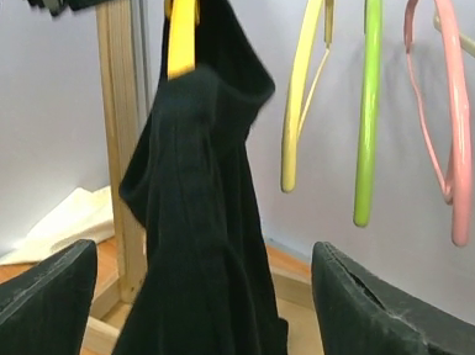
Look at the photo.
lateral gap to the t-shirt at <196, 194> - left: 0.3 centimetres
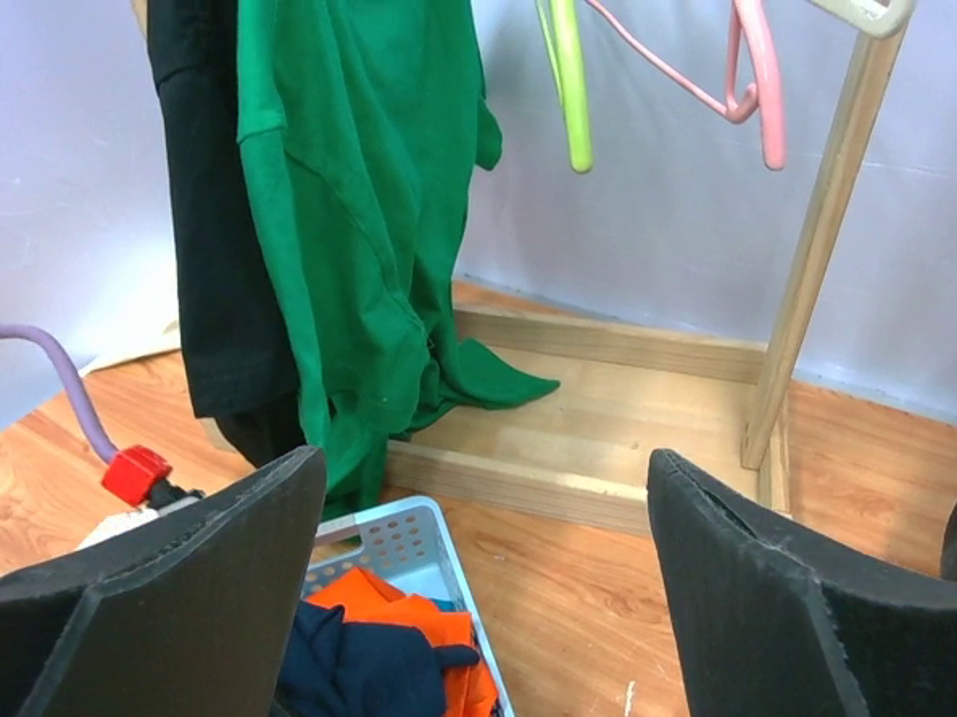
lateral gap to the green shirt at <355, 210> - left: 8.1 centimetres
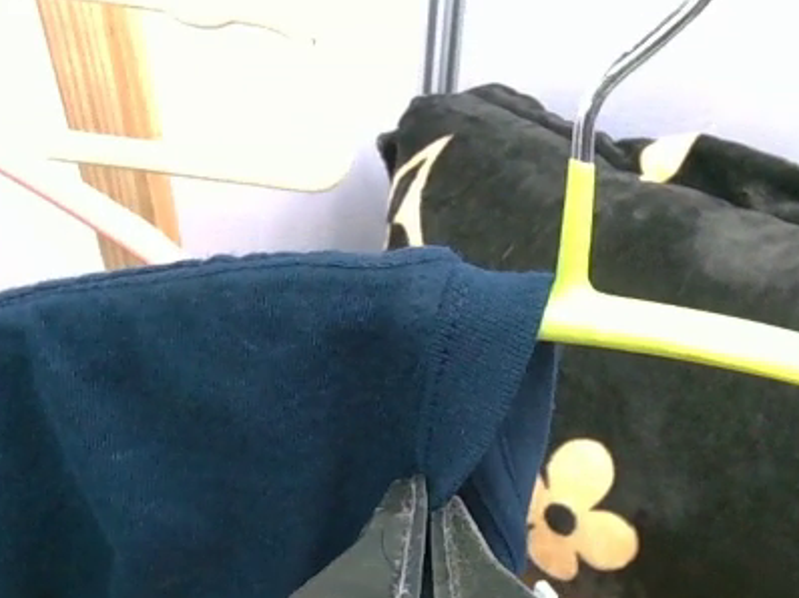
lateral gap to the navy t-shirt at <141, 424> - left: 5.2 centimetres
